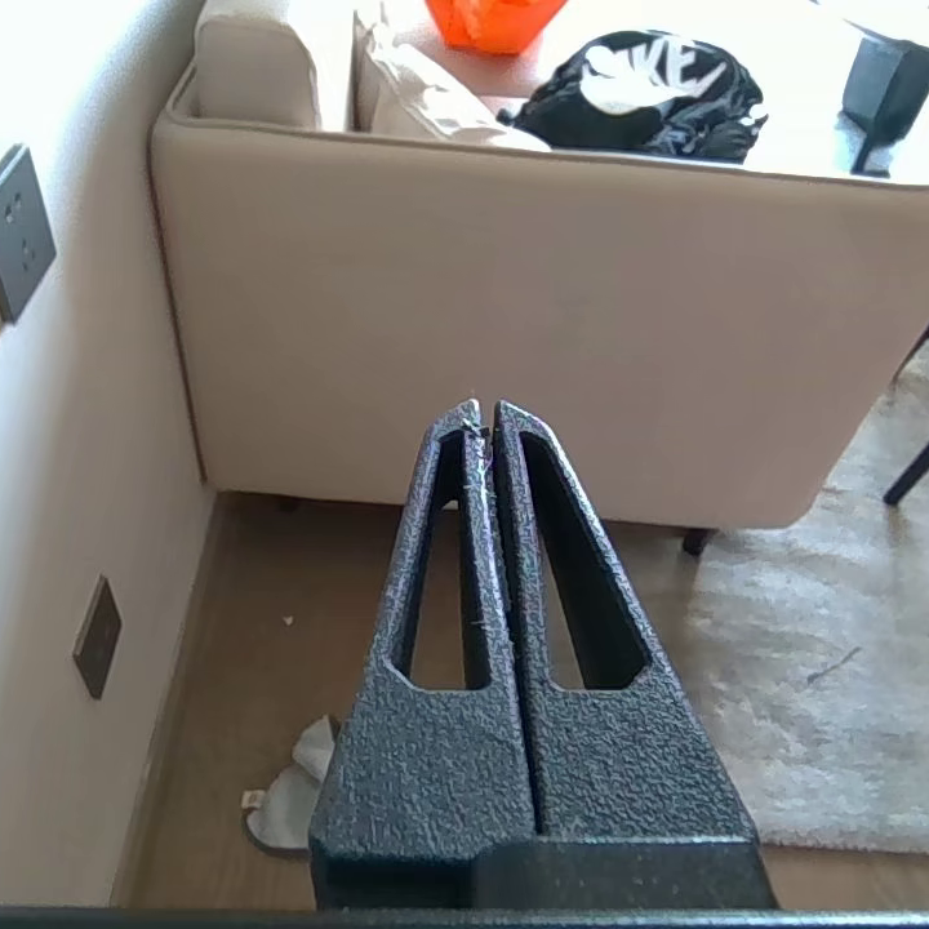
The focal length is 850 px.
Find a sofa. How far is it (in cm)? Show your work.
Pixel: (545, 323)
Edge pixels: (167, 266), (881, 386)
Size in the image = sqrt((881 - 167)^2 + (386 - 266)^2) = 724 px
True size: about 83.3 cm
Distance from the camera = focal length * true size / size in the image = 850 * 83.3 / 724 = 97.8 cm
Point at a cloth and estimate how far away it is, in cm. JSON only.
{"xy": [294, 791], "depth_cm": 101.7}
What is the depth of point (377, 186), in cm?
82.4
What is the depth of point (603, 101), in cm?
118.7
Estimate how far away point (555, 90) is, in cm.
130.2
